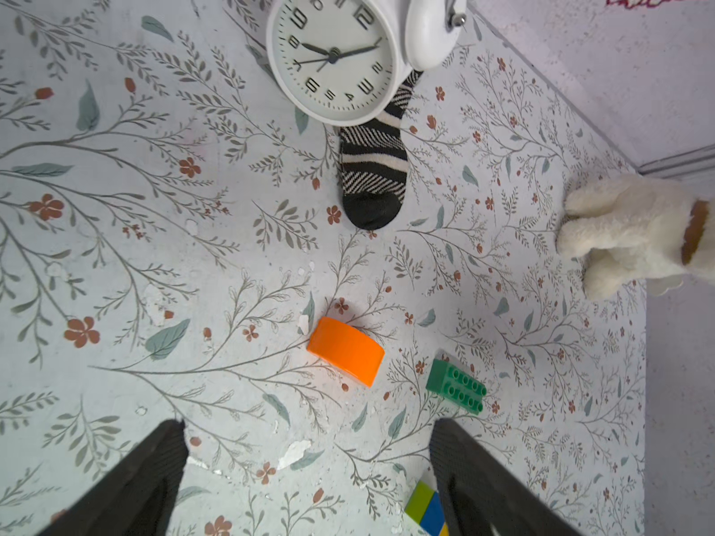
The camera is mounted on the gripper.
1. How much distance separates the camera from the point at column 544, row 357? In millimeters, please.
approximately 452 mm
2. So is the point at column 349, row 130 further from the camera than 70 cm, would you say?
nope
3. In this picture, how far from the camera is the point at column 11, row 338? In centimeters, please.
approximately 14.7 cm
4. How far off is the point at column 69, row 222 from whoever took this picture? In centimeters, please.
approximately 16.6 cm
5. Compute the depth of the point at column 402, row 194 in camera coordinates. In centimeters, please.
approximately 31.1 cm
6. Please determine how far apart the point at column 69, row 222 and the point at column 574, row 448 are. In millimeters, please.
approximately 636 mm
